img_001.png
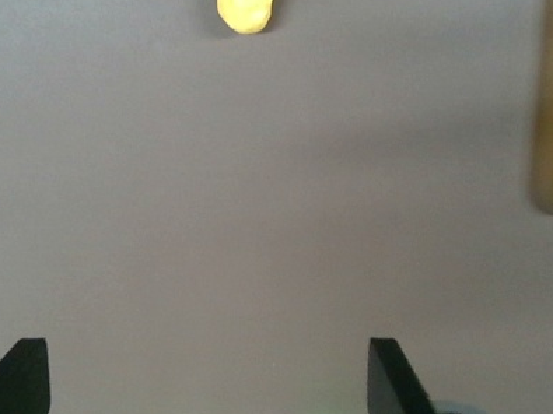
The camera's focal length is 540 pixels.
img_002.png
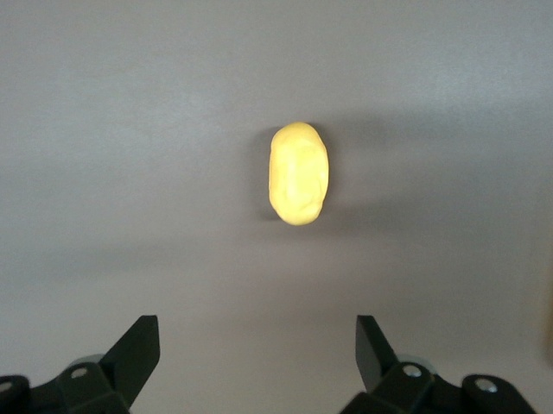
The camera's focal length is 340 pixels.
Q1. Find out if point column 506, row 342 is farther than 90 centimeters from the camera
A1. no

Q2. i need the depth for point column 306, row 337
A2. about 37.1 centimeters

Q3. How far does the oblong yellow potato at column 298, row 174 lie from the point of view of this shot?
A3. about 26.1 centimeters

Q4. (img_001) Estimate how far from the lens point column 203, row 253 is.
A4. about 60.3 centimeters

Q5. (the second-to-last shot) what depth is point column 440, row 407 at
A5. about 68.3 centimeters

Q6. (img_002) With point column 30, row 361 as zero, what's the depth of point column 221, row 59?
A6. about -7.5 centimeters

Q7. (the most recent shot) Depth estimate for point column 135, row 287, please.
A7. about 35.6 centimeters

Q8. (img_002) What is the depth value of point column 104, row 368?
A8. about 11.3 centimeters

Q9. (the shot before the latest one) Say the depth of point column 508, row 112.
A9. about 55.6 centimeters

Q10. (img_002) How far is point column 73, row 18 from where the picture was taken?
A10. about 29.4 centimeters

